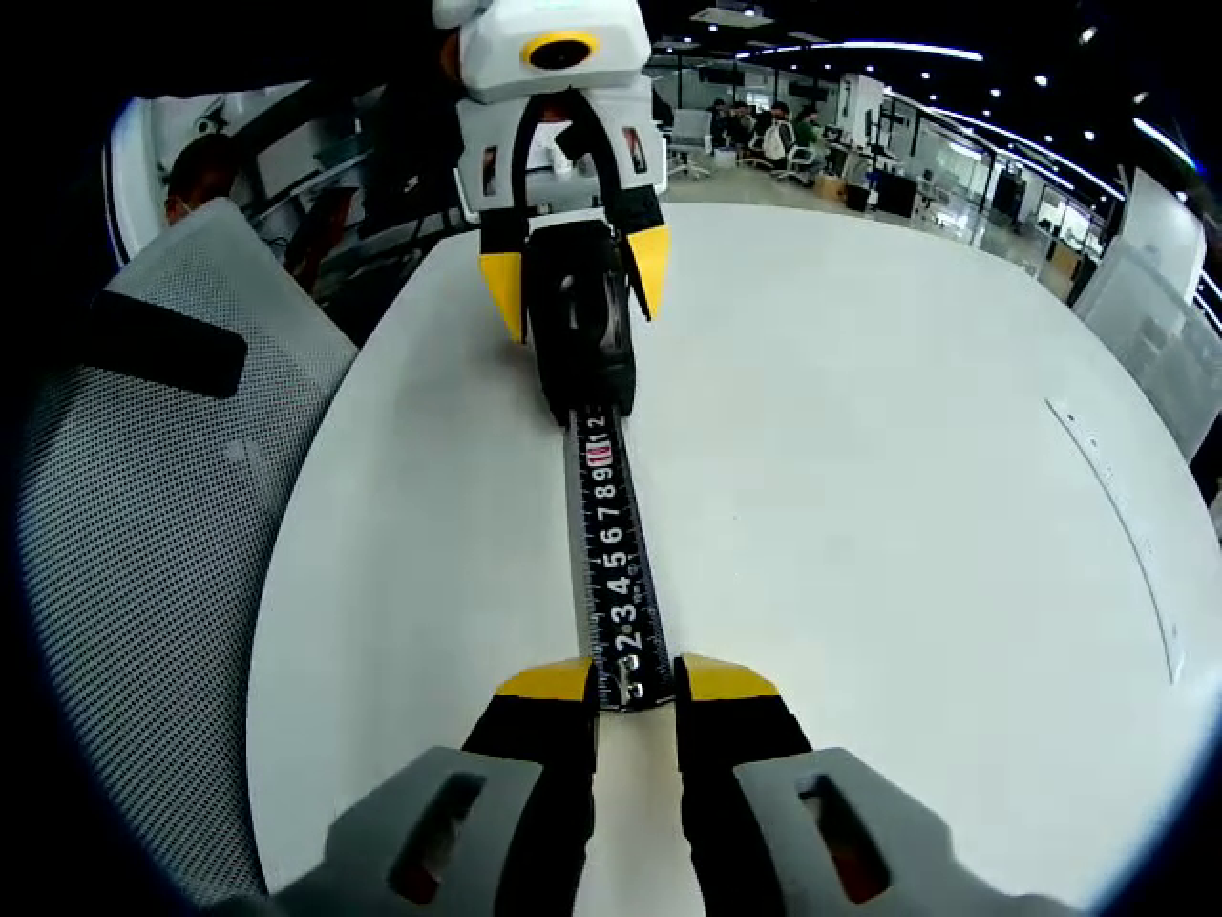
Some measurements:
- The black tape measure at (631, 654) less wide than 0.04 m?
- Yes
